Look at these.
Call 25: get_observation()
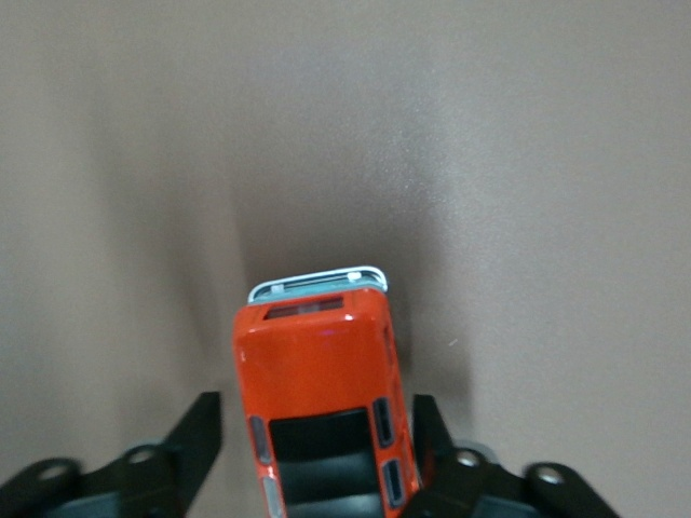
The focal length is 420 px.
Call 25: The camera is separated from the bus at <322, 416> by 11.5 cm.
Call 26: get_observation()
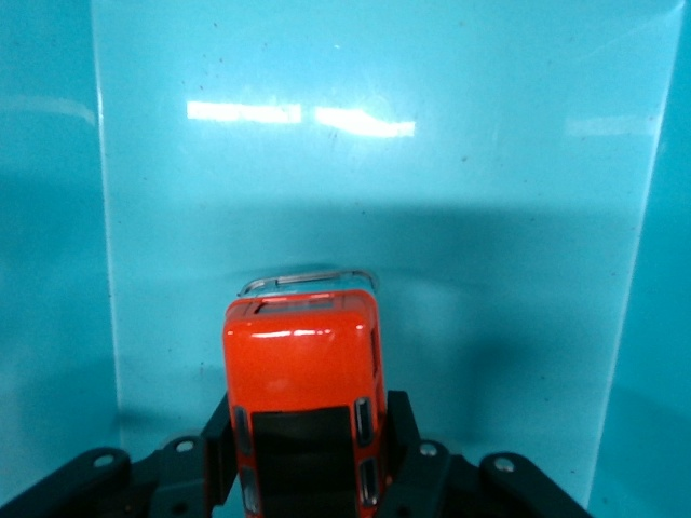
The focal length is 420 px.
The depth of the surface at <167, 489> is 9.5 cm.
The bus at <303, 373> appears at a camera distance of 11.8 cm.
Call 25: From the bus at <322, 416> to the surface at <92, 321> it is 10.9 cm.
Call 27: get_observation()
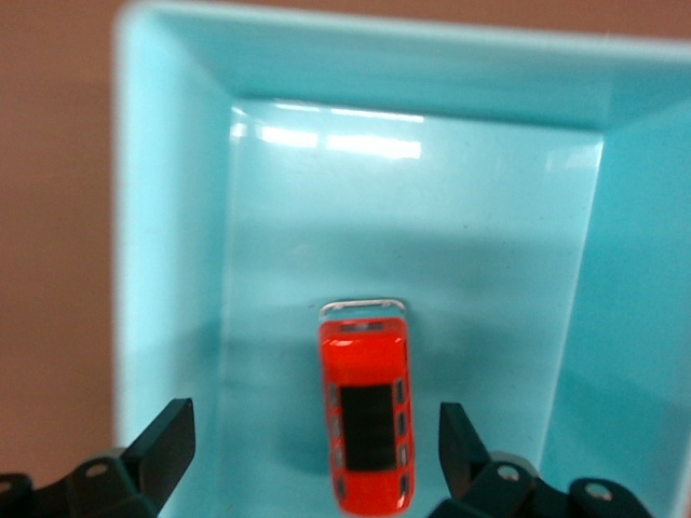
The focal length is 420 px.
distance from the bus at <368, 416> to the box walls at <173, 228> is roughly 13.2 cm
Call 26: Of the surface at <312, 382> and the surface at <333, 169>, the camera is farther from the surface at <333, 169>.
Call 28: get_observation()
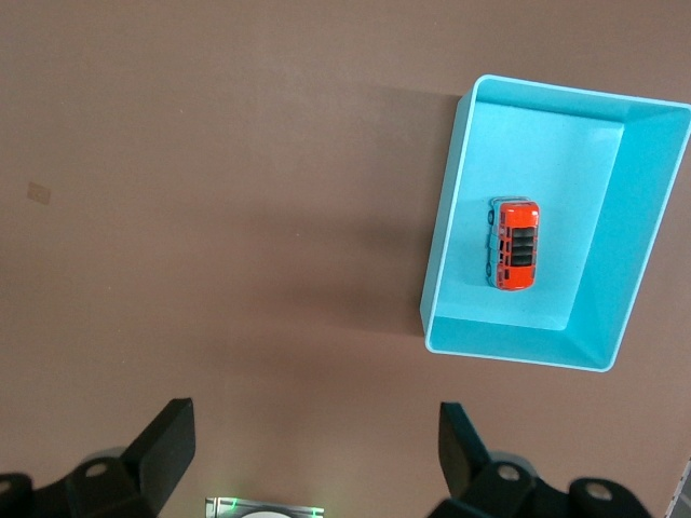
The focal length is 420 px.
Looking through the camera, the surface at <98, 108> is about 53.1 cm away.
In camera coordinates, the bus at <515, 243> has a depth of 52.6 cm.
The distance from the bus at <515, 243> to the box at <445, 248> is 10.4 cm.
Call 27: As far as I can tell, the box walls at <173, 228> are 19.5 cm from the camera.
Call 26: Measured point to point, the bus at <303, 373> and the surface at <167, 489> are 4.2 cm apart.
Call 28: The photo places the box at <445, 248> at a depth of 48.9 cm.
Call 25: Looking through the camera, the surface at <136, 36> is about 15.5 cm away.
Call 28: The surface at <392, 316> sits 60.3 cm from the camera.
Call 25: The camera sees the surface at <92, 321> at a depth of 16.6 cm.
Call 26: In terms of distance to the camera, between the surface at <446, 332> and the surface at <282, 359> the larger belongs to the surface at <446, 332>.
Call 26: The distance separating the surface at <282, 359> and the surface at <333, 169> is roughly 8.0 cm.
